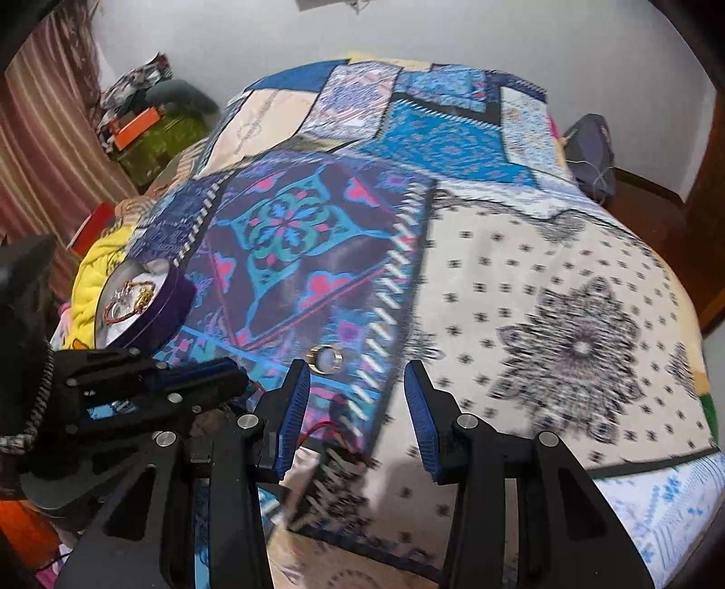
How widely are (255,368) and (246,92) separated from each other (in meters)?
0.684

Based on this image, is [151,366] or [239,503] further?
[151,366]

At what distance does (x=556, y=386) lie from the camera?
0.104 metres

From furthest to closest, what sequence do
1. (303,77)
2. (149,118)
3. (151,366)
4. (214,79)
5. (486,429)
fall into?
(214,79)
(149,118)
(303,77)
(151,366)
(486,429)

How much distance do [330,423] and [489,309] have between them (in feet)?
0.379

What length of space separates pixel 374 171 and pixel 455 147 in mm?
257

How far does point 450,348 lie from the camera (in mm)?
157

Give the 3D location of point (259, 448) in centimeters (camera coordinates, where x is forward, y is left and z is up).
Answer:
(6.5, 2.6, -4.0)

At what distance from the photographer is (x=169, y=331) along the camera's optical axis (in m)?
0.185

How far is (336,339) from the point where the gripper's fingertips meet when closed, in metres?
0.047

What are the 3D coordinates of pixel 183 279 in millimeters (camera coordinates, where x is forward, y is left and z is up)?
(198, 139, 17)

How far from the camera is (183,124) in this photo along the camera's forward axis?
3.895 ft

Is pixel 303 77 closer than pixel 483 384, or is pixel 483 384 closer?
pixel 483 384

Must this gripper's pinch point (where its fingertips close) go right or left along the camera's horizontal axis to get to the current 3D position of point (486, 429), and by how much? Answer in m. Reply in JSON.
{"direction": "right", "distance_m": 0.039}

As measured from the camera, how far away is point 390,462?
0.422 feet

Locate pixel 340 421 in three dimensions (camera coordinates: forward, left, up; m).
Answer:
(0.145, 0.007, -0.067)

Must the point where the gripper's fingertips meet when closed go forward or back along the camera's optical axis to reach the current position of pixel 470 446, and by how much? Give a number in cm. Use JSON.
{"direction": "back", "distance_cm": 6.4}

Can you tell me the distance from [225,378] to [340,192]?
16.4 centimetres

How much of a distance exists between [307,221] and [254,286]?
63mm

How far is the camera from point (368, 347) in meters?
0.169

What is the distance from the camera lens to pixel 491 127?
414mm

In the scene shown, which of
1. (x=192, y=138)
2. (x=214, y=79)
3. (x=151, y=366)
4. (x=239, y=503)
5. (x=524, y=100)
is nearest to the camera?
(x=239, y=503)

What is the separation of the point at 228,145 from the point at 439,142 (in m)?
0.406

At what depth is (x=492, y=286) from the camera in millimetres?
162

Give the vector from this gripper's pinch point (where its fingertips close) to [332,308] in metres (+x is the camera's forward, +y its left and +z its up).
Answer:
(0.050, 0.014, 0.031)

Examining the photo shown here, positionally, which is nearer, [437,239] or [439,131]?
[437,239]

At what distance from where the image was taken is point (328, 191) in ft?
0.718
